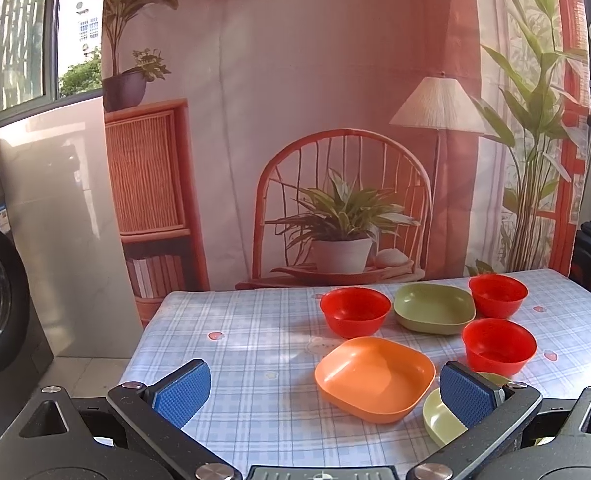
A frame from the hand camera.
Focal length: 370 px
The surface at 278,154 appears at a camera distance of 78.9 centimetres.
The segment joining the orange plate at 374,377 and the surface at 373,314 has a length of 15.3 centimetres.
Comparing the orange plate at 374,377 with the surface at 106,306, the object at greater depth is the surface at 106,306.
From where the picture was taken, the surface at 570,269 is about 99.6 centimetres away.
